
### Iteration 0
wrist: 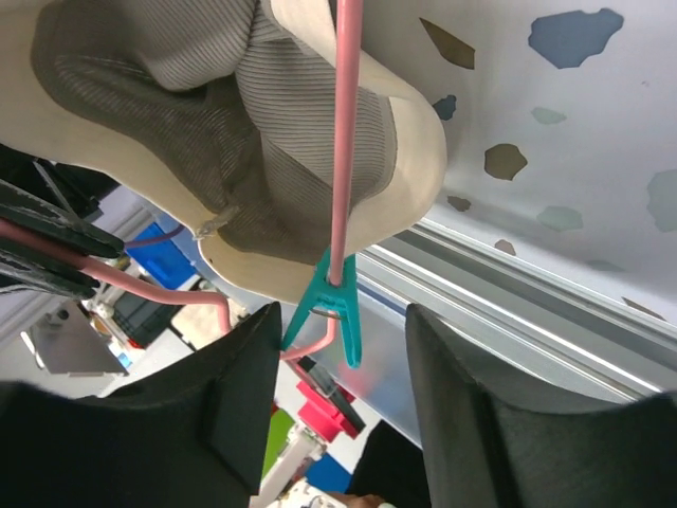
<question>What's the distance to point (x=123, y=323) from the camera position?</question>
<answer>271 centimeters</answer>
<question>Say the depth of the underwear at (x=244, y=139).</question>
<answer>18 centimeters</answer>

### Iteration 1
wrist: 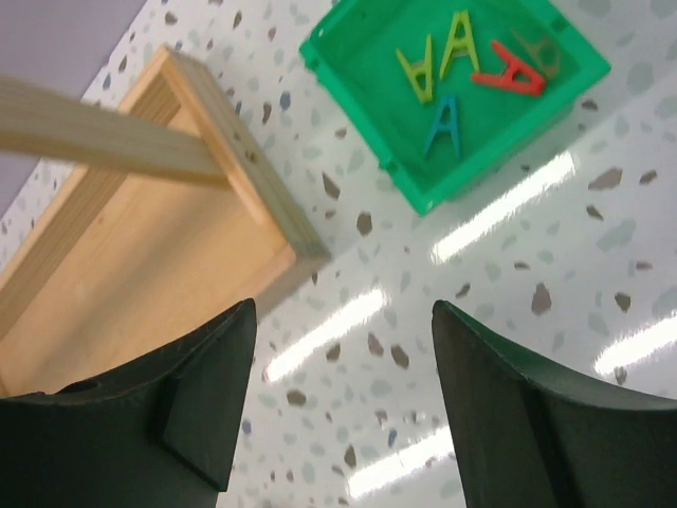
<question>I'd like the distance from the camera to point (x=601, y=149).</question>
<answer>27 centimeters</answer>

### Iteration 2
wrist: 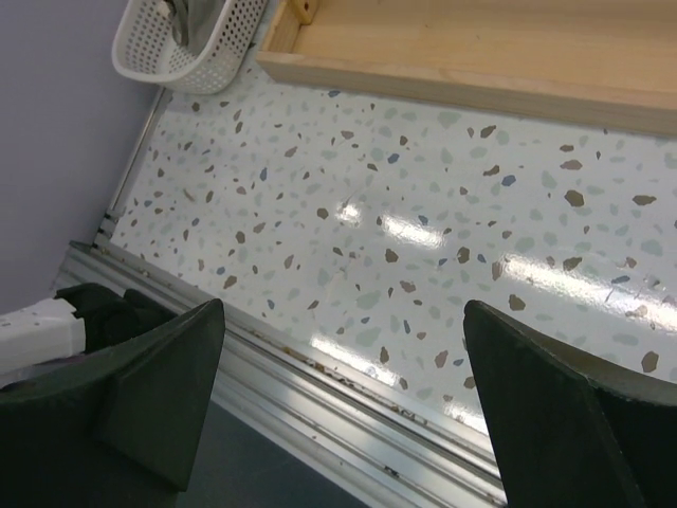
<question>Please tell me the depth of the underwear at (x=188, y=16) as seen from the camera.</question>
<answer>67 centimeters</answer>
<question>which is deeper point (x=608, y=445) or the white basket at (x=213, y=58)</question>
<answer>the white basket at (x=213, y=58)</answer>
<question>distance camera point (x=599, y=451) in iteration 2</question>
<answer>7 centimeters</answer>
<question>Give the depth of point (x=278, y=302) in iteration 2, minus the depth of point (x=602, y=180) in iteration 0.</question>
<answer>46 centimeters</answer>
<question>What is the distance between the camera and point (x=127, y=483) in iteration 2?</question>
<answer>8 centimeters</answer>
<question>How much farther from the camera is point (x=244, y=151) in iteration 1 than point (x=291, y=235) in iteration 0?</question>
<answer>17 centimeters</answer>
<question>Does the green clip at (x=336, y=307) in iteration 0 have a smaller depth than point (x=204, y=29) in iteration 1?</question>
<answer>yep</answer>
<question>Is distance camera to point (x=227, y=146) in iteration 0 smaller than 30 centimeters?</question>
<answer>yep</answer>
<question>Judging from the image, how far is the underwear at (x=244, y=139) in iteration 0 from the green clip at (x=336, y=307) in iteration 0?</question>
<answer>8 centimeters</answer>
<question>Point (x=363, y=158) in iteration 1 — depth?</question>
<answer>34 centimeters</answer>
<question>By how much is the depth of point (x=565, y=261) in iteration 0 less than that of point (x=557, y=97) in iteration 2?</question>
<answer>28 centimeters</answer>
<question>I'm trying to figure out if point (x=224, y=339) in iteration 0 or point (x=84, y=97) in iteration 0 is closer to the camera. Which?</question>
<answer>point (x=224, y=339) in iteration 0</answer>
